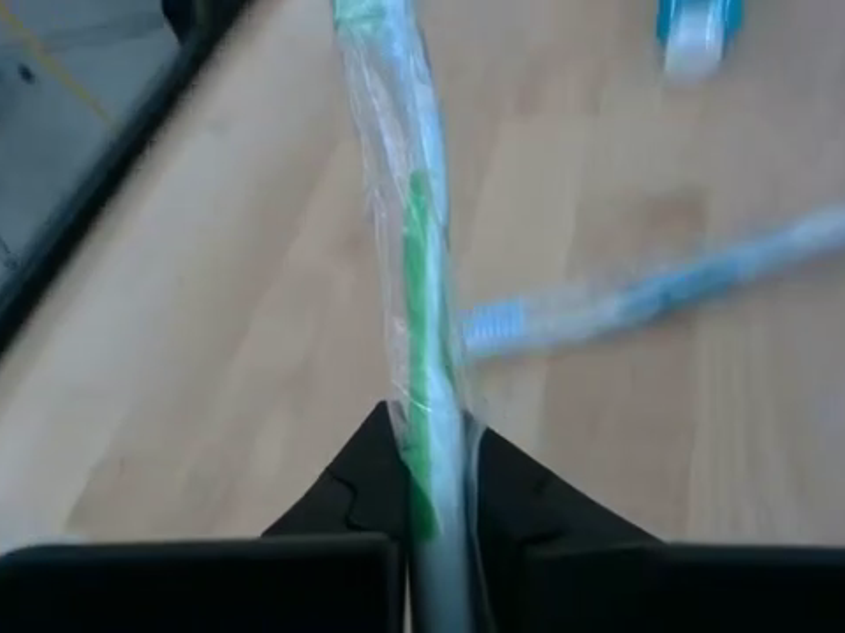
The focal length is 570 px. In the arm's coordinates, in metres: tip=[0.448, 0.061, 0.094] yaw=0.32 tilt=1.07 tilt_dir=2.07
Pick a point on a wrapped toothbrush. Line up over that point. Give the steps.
Wrapped toothbrush: at (426, 461)
Going straight down, the gripper lands at: (492, 561)
Gap right in the picture ~ 0.005 m, ignoring height (the point only appears left of the landing spot because of the viewpoint)
Gap up in the picture ~ -0.019 m, ignoring height (the point only appears above the landing spot because of the viewpoint)
Picture right, in the arm's axes = (cos(yaw), sin(yaw)) = (cos(0.32), sin(0.32)) = (0.949, 0.315)
Picture up, in the arm's axes = (-sin(yaw), cos(yaw)) = (-0.315, 0.949)
Move = gap right * picture right + gap up * picture up = 0.005 * (0.949, 0.315) + (-0.019) * (-0.315, 0.949) = (0.011, -0.016) m
Goal = tip + move = (0.448, 0.061) + (0.011, -0.016) = (0.459, 0.045) m
Length of the move = sqrt(0.011**2 + (-0.016)**2) = 0.019 m
Lined up before the move (within 0.02 m)? 0.019 < 0.02, so yes
